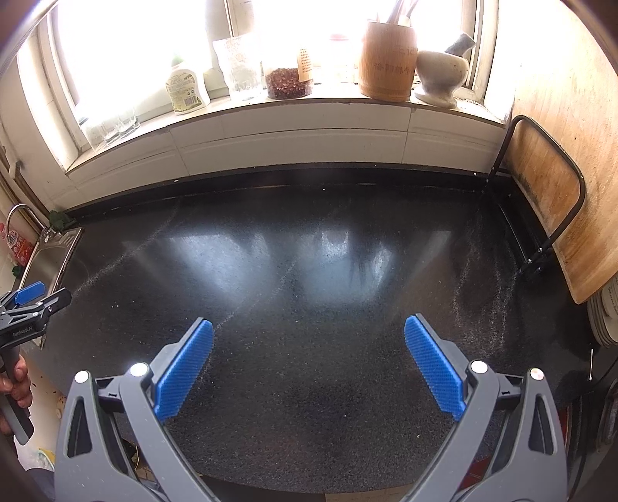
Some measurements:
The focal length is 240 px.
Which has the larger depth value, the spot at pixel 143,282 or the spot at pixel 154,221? spot at pixel 154,221
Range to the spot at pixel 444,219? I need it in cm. 37.5
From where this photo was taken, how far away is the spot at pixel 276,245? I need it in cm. 36.6
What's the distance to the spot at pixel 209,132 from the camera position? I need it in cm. 36.2
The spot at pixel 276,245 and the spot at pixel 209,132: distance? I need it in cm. 24.4
